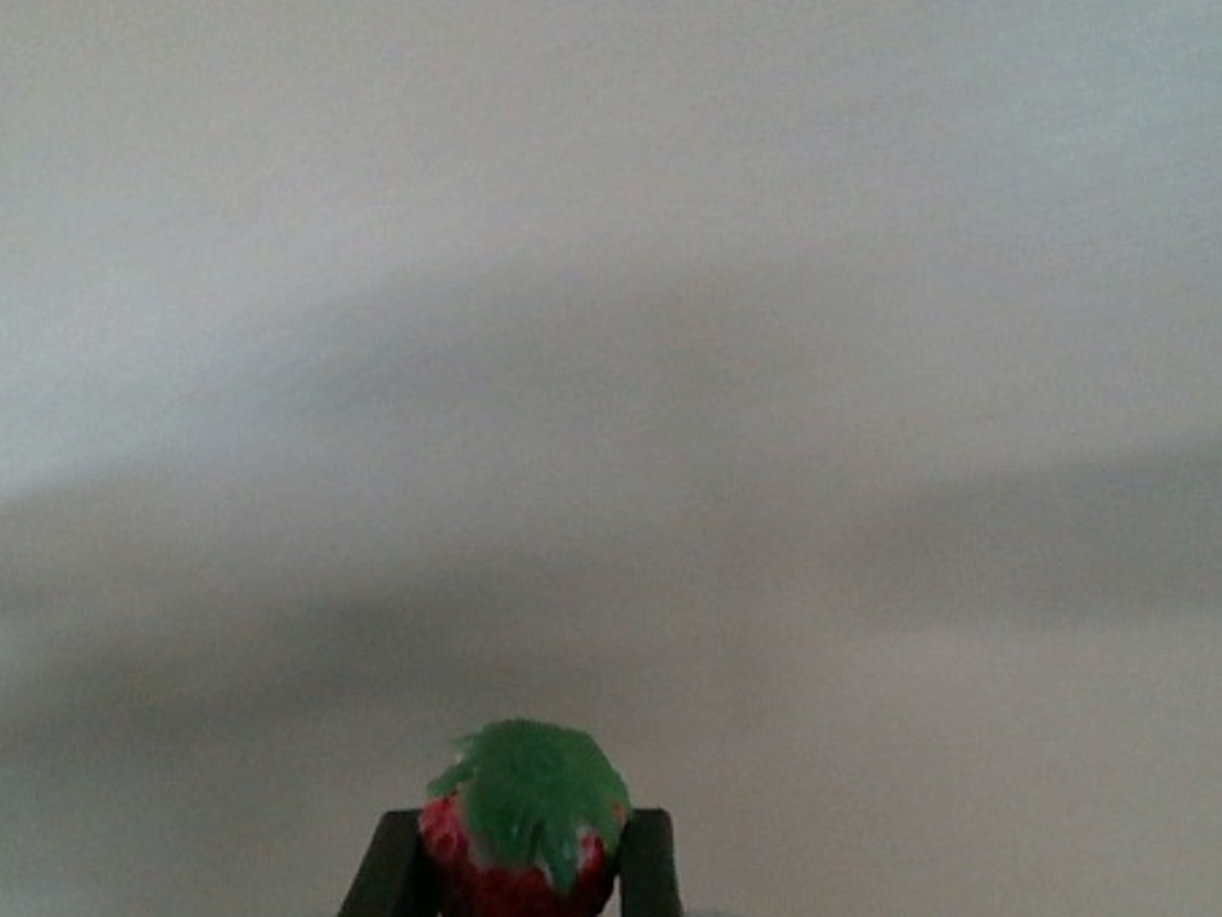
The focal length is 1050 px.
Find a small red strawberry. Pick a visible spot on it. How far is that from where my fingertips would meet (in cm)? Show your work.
Where the fingertips would meet: at (524, 864), depth ≈ 16.4 cm
Small red strawberry: at (523, 818), depth ≈ 14.2 cm
Forward = object depth - fingertip depth = 14.2 - 16.4 = -2.2 cm
Right of the fingertips ≈ 0.1 cm
Down from the fingertips ≈ -1.4 cm
Distance = sqrt(forward^2 + right^2 + down^2) = sqrt((-2.2)^2 + 0.1^2 + (-1.4)^2) = 2.6 cm
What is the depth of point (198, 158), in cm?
27.1
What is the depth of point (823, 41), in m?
0.23
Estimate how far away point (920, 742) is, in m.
0.27
